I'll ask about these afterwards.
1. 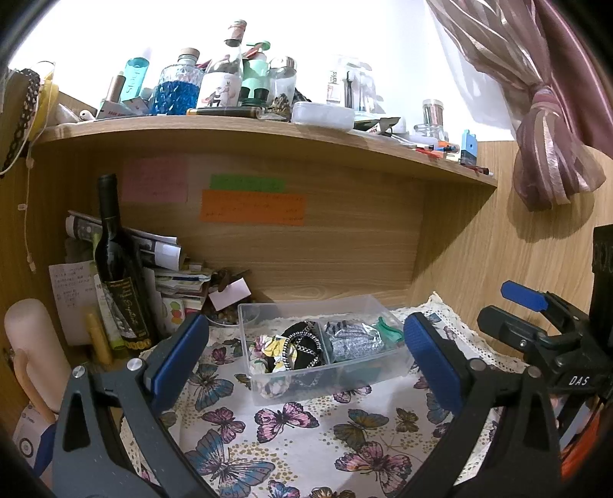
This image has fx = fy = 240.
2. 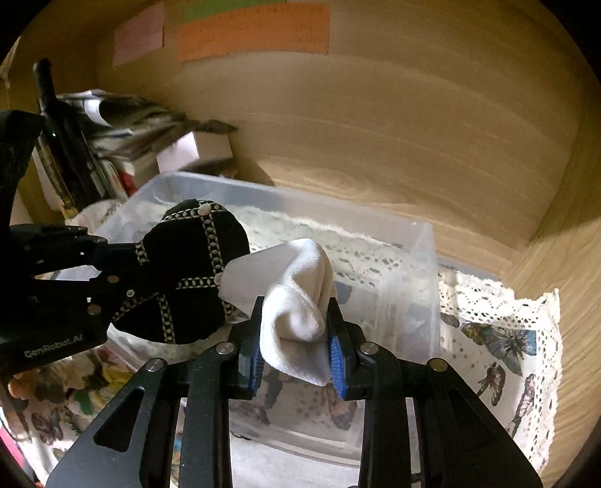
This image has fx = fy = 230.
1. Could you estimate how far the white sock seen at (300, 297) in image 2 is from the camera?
9.9 centimetres
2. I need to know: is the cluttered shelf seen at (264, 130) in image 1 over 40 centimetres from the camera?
no
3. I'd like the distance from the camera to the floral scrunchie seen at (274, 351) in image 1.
29.2 centimetres
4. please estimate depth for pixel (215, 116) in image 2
25.9 centimetres
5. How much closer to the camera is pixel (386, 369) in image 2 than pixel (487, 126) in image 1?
30.4 centimetres
